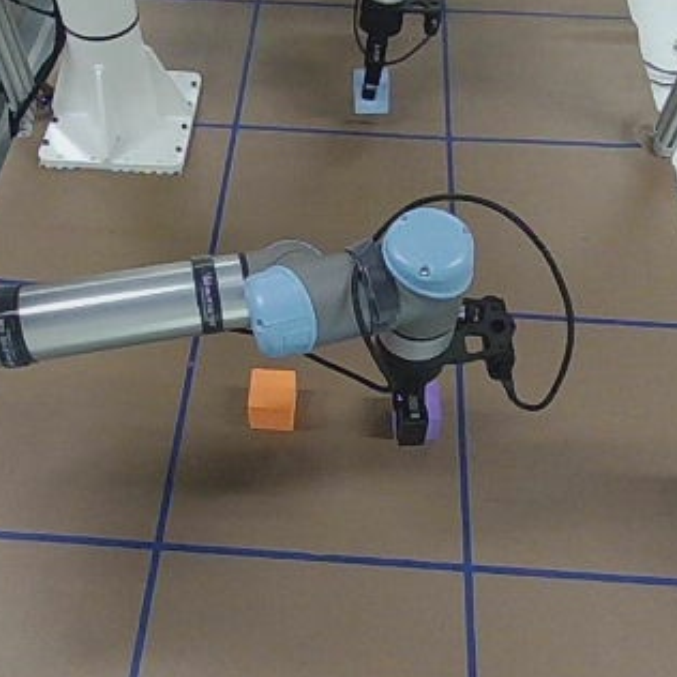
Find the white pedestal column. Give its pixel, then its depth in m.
(114, 103), 1.364 m
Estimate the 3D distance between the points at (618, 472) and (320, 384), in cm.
42.9
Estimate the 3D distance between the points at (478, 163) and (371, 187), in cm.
20.5
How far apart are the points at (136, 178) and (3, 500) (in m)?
0.606
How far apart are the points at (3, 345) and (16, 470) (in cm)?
41.1
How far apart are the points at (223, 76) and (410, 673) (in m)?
1.138
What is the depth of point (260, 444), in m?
1.103
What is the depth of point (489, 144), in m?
1.455
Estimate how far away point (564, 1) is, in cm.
171.8
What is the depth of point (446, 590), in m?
0.990
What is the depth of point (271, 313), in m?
0.643
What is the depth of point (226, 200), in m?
1.364
